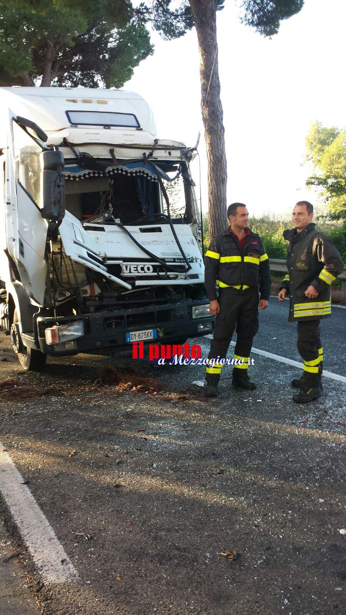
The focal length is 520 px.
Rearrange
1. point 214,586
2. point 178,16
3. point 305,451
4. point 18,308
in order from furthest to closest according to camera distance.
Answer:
point 178,16
point 18,308
point 305,451
point 214,586

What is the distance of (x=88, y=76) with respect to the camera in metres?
18.5

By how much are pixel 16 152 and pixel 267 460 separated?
3944 mm

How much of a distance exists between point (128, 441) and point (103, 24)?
1677cm

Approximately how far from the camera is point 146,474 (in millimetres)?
3518

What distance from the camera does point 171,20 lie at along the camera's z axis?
549 inches

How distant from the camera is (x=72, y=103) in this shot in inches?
246

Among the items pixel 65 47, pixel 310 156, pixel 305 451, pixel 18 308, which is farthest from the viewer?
pixel 310 156

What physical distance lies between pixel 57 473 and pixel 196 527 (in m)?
1.17

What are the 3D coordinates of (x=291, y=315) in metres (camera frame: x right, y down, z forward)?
(1.11, 0.08, 4.85)

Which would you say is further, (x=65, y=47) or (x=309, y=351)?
(x=65, y=47)

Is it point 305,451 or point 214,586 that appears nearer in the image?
point 214,586

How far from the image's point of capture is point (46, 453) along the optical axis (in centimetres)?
393

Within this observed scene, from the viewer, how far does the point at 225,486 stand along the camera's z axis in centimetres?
332

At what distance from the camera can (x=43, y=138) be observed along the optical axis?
5.27 metres

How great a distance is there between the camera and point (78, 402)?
510 centimetres

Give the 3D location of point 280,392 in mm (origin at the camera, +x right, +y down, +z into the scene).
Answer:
(1060, 837, 5094)

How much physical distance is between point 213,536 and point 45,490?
3.89 feet

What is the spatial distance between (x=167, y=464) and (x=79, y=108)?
4.42 meters

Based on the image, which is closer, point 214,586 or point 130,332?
point 214,586

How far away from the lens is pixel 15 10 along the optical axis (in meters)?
14.7

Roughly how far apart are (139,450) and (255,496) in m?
1.06

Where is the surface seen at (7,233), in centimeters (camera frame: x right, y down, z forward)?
(-159, -71, 498)
